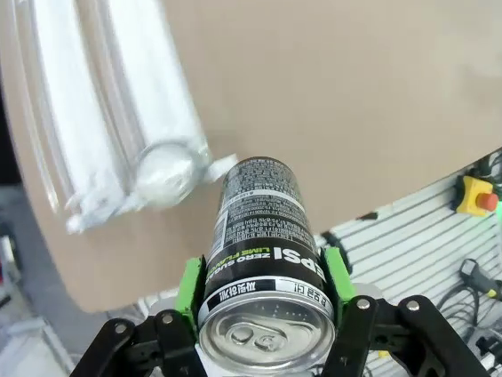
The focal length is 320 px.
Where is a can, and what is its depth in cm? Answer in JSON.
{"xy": [265, 318], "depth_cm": 10.3}
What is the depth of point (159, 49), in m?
0.388
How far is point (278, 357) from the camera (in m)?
0.111
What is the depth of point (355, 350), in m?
0.080
